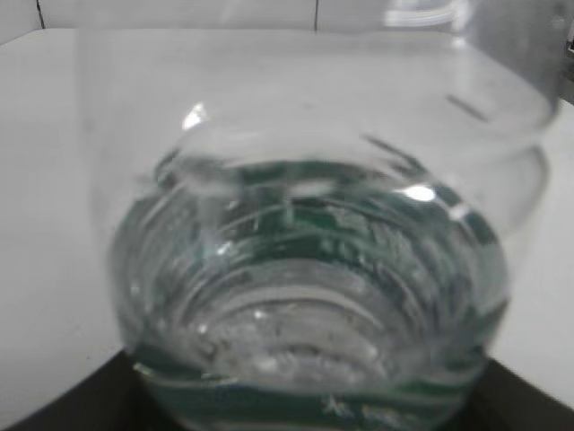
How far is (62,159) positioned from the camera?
0.969 ft

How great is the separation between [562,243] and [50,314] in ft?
0.783

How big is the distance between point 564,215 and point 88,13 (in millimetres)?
686

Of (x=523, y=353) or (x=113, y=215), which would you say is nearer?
(x=523, y=353)

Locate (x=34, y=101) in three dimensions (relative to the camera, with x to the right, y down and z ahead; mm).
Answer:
(-220, -86, 388)

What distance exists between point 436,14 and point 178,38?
0.405 m

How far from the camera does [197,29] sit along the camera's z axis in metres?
0.668

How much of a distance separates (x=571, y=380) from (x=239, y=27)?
65.3 centimetres

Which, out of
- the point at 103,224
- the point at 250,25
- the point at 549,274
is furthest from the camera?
the point at 250,25

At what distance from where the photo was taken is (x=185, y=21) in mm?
686

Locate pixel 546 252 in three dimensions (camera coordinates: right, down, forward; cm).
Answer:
(12.7, 2.5, 21.8)

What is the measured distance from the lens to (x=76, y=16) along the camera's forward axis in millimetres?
675

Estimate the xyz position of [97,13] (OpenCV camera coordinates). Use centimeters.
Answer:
(-28.7, -28.2, 67.3)

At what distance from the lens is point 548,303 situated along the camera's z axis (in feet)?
0.615

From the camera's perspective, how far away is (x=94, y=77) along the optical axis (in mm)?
461

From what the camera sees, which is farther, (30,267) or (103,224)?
(103,224)

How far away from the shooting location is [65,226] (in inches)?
9.07

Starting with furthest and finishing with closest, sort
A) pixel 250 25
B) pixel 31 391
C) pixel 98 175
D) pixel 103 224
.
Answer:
pixel 250 25, pixel 98 175, pixel 103 224, pixel 31 391

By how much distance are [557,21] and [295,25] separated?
0.422 m

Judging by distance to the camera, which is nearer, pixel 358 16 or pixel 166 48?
pixel 166 48

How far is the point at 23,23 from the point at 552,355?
2.380 feet

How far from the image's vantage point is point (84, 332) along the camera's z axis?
17.1 centimetres

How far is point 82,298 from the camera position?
0.614ft
